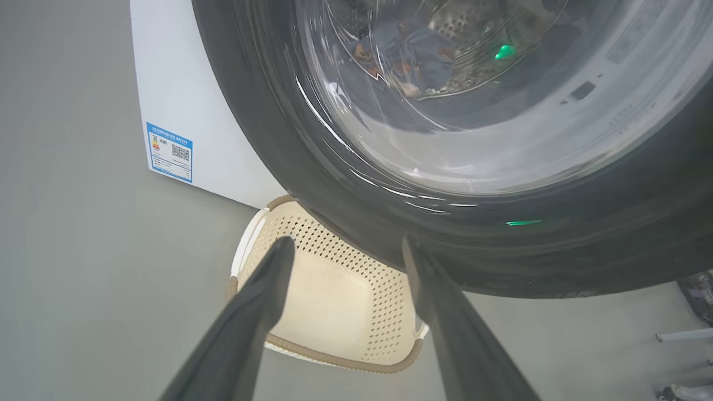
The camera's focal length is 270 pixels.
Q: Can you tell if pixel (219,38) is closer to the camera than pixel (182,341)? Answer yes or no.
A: yes
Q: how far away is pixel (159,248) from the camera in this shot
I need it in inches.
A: 16.4 inches
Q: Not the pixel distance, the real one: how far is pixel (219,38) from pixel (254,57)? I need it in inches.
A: 1.4 inches
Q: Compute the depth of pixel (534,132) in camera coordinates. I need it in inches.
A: 14.1 inches
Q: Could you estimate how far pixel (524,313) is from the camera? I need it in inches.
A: 28.4 inches
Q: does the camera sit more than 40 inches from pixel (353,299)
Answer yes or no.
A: no
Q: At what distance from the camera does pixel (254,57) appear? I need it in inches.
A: 10.4 inches
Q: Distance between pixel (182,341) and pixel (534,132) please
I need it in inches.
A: 22.0 inches
